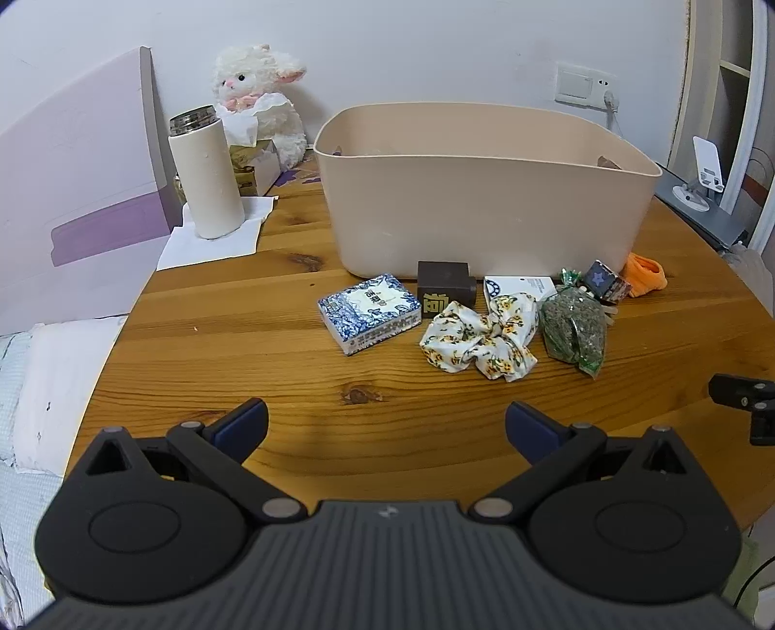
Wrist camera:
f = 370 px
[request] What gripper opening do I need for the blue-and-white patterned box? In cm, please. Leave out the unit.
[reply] 7
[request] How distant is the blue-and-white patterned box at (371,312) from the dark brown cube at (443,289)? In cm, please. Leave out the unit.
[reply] 6
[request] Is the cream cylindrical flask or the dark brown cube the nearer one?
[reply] dark brown cube
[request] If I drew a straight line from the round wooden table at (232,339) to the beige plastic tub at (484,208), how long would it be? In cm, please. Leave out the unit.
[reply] 22
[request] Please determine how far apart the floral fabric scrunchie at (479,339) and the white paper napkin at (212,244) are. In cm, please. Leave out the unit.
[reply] 32
